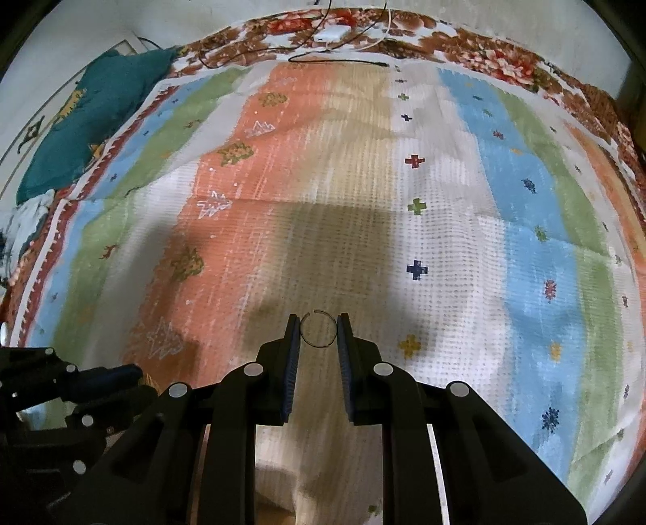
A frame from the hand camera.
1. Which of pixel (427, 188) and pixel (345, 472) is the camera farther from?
pixel (427, 188)
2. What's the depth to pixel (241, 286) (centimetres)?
~18.6 cm
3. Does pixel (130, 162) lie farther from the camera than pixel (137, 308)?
yes
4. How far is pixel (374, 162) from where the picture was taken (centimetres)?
~22.7 cm
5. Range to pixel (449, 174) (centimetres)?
~20.8 cm
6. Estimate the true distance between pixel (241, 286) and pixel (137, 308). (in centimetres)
~11.4 cm
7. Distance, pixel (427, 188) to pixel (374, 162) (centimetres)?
~5.9 cm
